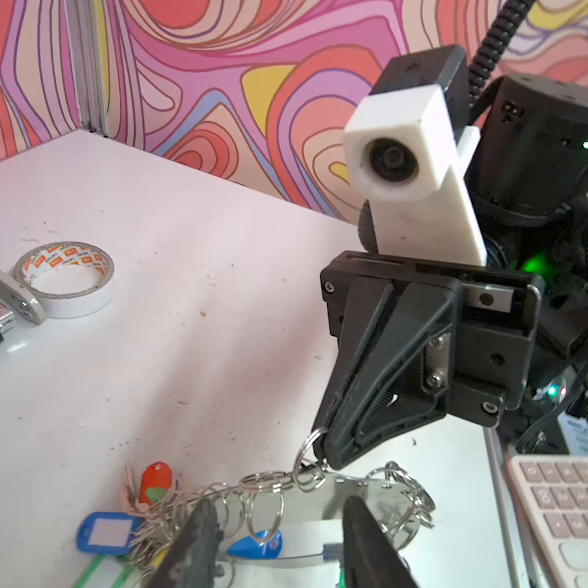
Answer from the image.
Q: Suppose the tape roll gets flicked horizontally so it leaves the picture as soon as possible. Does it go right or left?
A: Left
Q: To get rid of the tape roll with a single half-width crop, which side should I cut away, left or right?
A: Left
